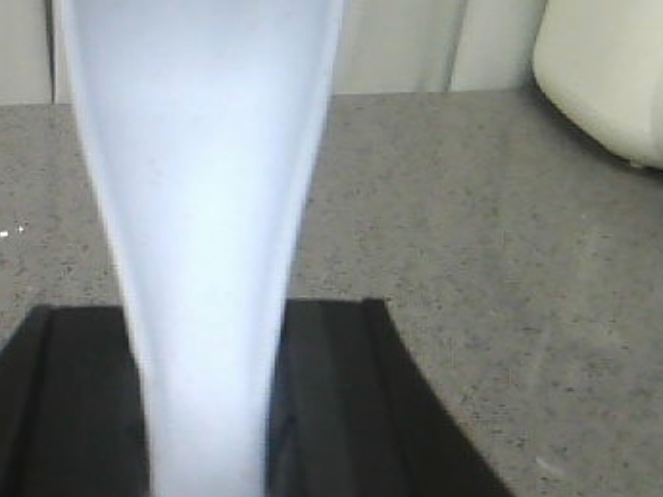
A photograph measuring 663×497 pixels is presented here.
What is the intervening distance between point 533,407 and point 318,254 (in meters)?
0.170

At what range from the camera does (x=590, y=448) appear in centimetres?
54.7

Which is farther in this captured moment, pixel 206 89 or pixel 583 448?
pixel 583 448

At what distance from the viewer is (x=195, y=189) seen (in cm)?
11.1

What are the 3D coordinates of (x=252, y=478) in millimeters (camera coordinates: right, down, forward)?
(-9, 24, 105)

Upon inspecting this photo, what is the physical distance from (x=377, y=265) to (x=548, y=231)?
0.451 ft

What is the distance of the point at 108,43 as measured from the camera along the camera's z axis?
0.120 meters

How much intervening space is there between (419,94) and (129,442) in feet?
2.595

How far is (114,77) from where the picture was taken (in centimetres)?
12.0

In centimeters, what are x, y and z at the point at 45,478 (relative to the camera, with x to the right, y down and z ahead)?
(-2.6, 2.1, 8.7)

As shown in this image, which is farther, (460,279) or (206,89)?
(460,279)

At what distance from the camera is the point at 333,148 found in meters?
0.765

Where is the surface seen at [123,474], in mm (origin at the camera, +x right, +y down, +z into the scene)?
(-19, 20, 88)

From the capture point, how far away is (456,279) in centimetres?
65.1

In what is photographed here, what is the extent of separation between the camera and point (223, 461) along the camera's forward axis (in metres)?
0.104

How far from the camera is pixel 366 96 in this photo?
33.37 inches

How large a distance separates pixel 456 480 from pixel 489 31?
801mm

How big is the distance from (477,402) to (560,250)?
0.174 metres

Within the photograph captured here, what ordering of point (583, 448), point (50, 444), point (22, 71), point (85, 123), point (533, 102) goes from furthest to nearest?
1. point (533, 102)
2. point (22, 71)
3. point (583, 448)
4. point (85, 123)
5. point (50, 444)

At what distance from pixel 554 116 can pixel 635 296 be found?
24.2 centimetres

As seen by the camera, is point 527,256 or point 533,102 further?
point 533,102

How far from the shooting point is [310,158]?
4.71 inches

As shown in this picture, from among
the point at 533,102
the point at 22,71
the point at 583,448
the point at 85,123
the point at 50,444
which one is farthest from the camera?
the point at 533,102
